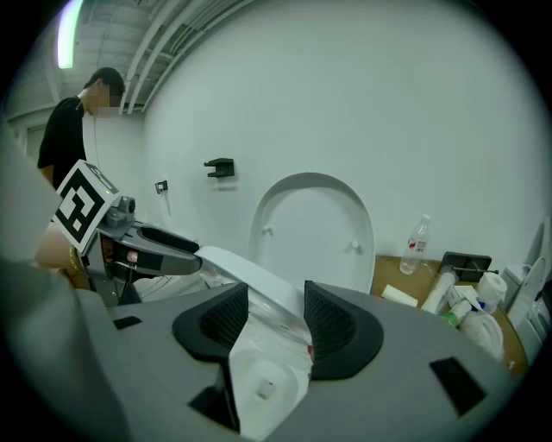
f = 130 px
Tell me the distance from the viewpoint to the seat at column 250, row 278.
11.3 cm
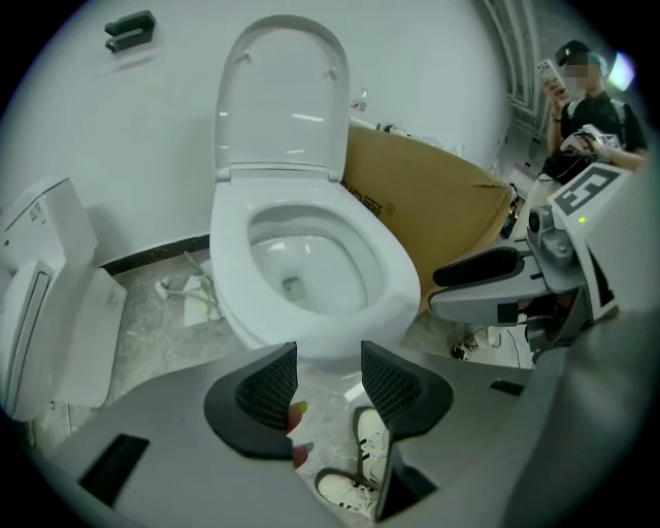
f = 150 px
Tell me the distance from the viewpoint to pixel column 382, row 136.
35.2 cm
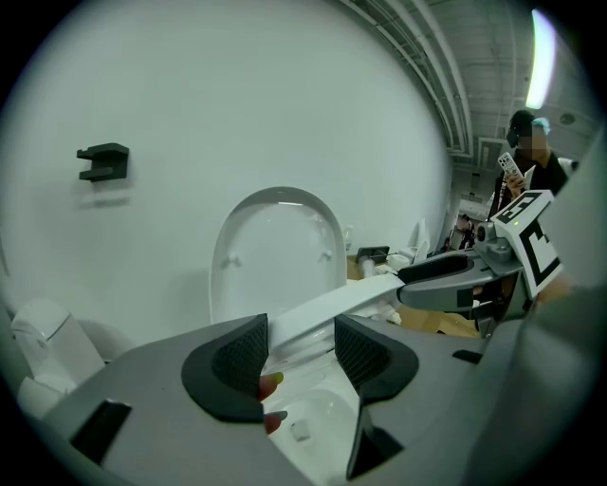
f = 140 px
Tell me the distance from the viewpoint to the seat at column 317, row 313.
9.9 cm
